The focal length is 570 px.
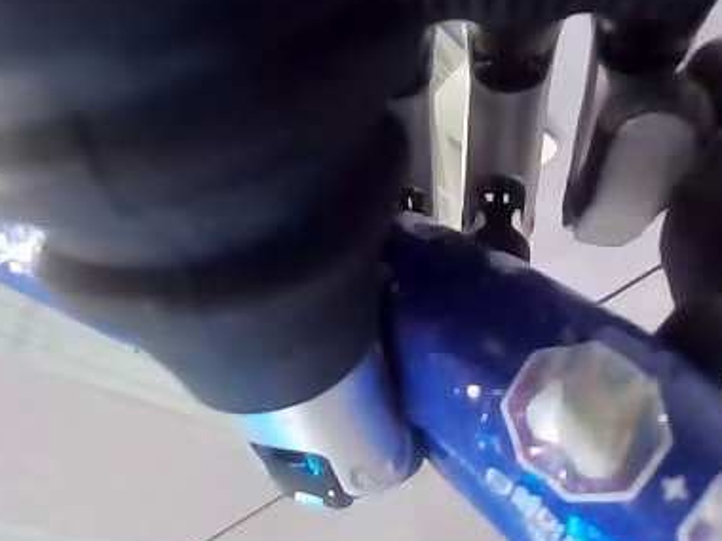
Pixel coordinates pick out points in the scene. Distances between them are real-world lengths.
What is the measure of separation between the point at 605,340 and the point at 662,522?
0.085 feet

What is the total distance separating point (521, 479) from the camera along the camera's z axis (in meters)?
0.081

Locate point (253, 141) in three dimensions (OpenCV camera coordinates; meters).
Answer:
(-0.011, -0.014, 0.064)

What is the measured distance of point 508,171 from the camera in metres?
0.140

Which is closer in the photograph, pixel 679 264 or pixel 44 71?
pixel 44 71

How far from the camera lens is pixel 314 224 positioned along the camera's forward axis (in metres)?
0.077

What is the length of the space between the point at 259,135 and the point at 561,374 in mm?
52

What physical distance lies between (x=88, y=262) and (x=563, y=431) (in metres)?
0.067

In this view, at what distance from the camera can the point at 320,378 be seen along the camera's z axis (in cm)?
9.2

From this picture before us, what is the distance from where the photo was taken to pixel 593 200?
112 millimetres

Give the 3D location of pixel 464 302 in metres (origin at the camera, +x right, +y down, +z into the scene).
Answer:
(0.017, 0.005, 0.093)

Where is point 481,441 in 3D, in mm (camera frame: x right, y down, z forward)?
(19, 27, 87)

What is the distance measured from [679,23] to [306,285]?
2.55 inches

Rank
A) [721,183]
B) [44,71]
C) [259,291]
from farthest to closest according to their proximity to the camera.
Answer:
[721,183]
[259,291]
[44,71]

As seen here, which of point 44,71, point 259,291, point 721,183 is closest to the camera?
point 44,71

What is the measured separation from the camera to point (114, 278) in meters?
0.074

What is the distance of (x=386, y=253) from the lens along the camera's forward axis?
0.340ft

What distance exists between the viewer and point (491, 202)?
0.476ft

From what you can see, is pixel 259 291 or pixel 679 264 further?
pixel 679 264

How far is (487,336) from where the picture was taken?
87 mm

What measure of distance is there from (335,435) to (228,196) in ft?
0.168

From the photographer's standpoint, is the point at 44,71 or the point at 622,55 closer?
the point at 44,71
